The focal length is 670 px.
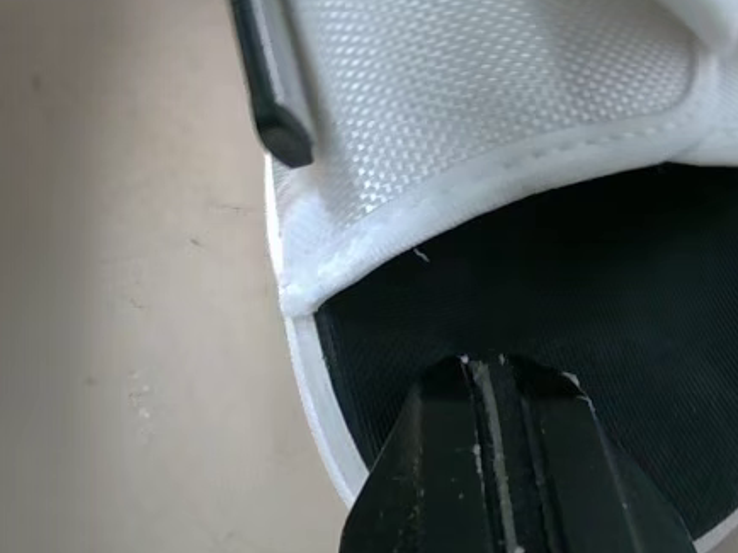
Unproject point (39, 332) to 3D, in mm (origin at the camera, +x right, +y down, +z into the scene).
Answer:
(-61, 11, 128)

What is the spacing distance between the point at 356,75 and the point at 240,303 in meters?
0.055

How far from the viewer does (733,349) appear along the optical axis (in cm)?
9.9

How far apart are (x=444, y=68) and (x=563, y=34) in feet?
0.056

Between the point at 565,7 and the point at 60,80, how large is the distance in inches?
4.81

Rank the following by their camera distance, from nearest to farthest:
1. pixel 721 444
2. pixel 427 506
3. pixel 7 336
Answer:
pixel 427 506
pixel 721 444
pixel 7 336

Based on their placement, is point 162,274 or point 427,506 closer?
point 427,506

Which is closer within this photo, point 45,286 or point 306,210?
point 306,210

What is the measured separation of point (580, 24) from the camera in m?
0.091

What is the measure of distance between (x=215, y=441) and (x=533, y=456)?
0.068 m

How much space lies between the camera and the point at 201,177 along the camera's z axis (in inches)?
5.83

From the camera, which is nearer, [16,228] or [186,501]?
[186,501]

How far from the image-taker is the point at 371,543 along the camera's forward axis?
60 mm

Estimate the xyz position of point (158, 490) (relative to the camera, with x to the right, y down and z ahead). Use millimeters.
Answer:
(-35, 36, 112)

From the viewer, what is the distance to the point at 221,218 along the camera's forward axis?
142 millimetres

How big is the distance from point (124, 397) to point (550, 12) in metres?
0.094

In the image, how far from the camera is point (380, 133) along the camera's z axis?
0.299 ft

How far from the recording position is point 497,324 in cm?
9.8

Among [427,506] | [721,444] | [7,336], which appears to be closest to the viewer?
[427,506]

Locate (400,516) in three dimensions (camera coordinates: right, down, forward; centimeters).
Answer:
(0.3, 2.2, 6.0)

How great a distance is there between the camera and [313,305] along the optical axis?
97mm

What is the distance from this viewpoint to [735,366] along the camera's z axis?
98mm
